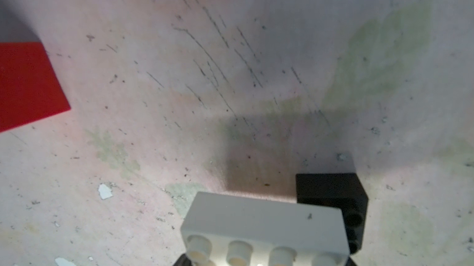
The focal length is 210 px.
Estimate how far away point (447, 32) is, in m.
0.081
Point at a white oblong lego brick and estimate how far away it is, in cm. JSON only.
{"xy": [198, 244], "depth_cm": 7.7}
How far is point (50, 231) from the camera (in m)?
0.161
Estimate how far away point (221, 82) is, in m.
0.099
